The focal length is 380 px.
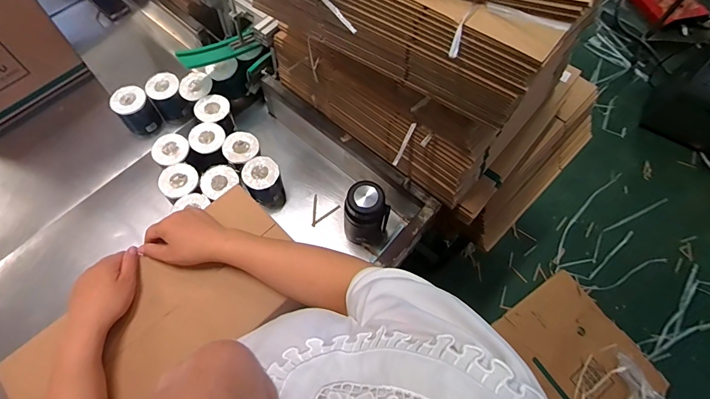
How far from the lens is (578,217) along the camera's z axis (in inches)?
71.63

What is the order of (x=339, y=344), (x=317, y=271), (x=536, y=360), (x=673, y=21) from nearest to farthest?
(x=339, y=344)
(x=317, y=271)
(x=536, y=360)
(x=673, y=21)

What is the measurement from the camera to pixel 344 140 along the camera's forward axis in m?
0.984

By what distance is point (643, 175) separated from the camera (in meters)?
1.818

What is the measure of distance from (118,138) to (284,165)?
496 millimetres

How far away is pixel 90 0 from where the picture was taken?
4.268ft

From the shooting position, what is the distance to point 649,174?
1.804m

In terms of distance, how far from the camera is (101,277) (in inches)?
20.07

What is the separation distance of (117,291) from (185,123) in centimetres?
74.0

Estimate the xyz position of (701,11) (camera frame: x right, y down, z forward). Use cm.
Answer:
(180.3, -98.5, 205.0)

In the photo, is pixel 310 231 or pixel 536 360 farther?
pixel 536 360

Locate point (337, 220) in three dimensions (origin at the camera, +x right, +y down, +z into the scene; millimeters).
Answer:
(-49, 57, 1051)

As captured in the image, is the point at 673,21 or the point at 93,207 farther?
the point at 673,21

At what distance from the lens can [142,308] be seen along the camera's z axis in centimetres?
52.9

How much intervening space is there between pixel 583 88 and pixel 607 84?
1.099 metres

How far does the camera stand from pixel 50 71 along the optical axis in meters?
1.091

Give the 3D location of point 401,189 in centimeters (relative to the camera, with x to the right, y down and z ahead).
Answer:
(11.2, -2.4, 94.9)

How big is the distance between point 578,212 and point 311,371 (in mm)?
1866

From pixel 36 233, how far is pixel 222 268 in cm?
77.8

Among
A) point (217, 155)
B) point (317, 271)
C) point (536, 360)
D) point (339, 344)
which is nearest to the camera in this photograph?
point (339, 344)

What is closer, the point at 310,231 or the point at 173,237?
the point at 173,237

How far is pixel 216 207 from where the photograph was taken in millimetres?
603

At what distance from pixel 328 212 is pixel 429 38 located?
566 mm
